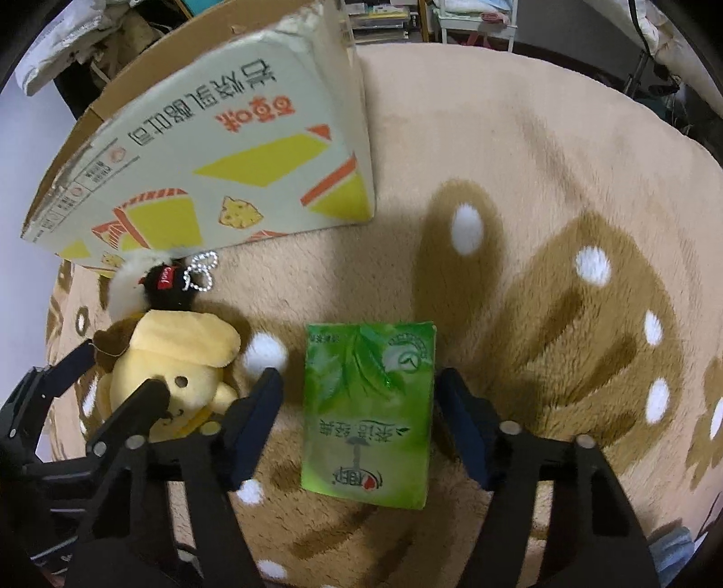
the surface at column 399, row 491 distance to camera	0.086 m
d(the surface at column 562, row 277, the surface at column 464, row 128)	0.112 m
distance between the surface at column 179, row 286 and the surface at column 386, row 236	0.122 m
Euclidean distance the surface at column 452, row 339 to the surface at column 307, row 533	0.139 m
